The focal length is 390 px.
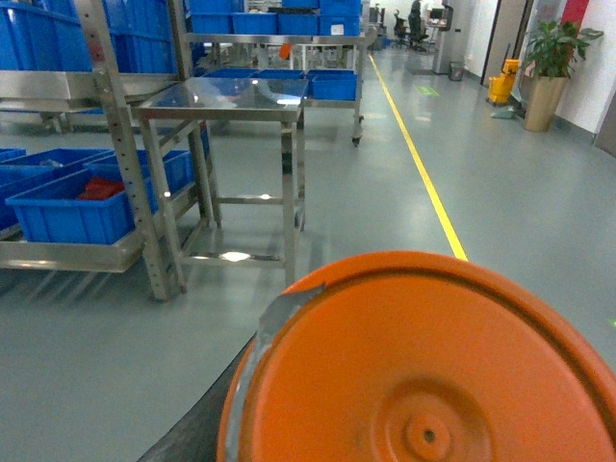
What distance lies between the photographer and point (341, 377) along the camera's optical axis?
90 mm

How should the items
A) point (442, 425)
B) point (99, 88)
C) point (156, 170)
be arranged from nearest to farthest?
point (442, 425)
point (99, 88)
point (156, 170)

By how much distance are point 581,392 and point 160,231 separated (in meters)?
1.711

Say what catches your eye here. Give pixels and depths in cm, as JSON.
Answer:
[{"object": "orange cap", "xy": [423, 366], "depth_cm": 8.9}]

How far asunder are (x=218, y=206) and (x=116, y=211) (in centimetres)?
78.0

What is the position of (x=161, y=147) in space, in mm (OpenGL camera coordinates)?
(-541, 325, -1363)

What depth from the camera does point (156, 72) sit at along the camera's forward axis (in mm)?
1607

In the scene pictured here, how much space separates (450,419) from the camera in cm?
8.4

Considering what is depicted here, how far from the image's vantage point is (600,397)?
0.080 metres

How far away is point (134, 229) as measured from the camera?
1438 mm

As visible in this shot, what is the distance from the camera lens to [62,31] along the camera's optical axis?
1.114 meters

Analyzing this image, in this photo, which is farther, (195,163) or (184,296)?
(195,163)

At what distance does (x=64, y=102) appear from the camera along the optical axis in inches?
41.32

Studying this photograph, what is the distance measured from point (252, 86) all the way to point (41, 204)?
0.892 m

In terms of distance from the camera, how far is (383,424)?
85 mm

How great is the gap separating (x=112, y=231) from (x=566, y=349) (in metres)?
1.438

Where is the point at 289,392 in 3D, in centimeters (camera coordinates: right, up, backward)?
(-0.6, -3.4, -8.7)

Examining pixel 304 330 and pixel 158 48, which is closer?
pixel 304 330
